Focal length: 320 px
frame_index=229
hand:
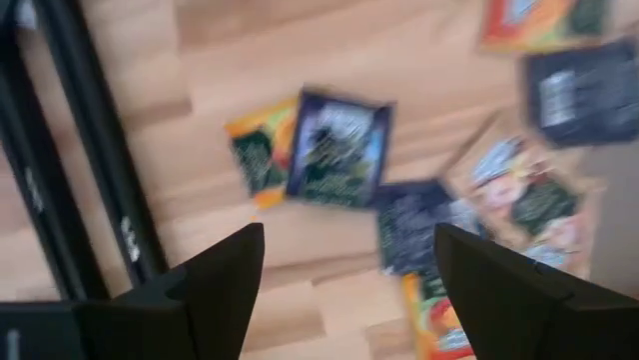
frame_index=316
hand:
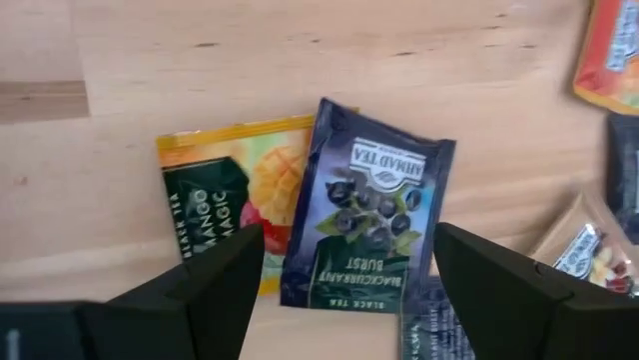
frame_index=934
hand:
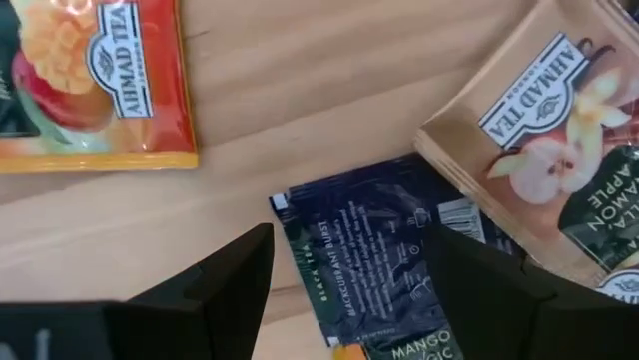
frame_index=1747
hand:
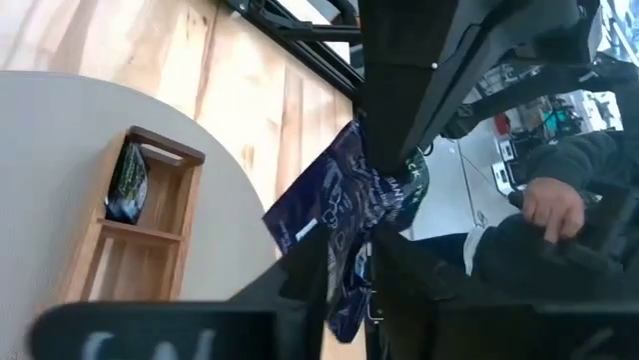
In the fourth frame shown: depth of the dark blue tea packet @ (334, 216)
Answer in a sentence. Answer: From where the picture was taken, the dark blue tea packet @ (334, 216) is about 12.7 centimetres away.
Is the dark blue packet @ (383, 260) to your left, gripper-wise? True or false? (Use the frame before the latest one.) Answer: false
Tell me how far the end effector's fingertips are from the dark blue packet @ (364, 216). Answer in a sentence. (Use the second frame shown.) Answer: The dark blue packet @ (364, 216) lies roughly 1.9 centimetres from the fingertips.
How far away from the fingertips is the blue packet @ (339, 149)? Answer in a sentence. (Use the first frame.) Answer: The distance from the fingertips to the blue packet @ (339, 149) is 12.1 centimetres.
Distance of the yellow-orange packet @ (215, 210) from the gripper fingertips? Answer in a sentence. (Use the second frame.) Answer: The separation between the fingertips and the yellow-orange packet @ (215, 210) measures 5.2 centimetres.
